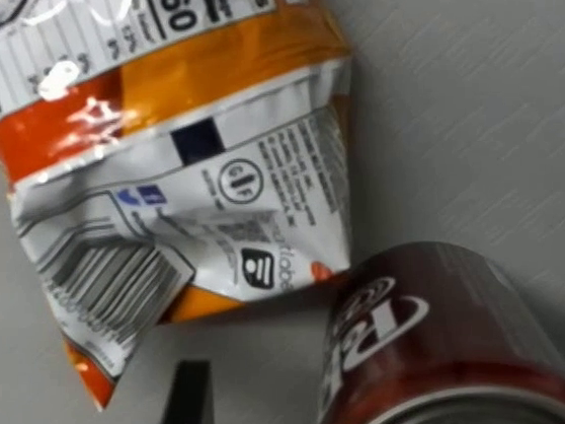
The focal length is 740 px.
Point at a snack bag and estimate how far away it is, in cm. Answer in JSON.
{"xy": [151, 59], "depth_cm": 14.7}
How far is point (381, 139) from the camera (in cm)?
20.8
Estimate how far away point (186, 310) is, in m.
0.194
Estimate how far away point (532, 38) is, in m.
0.196
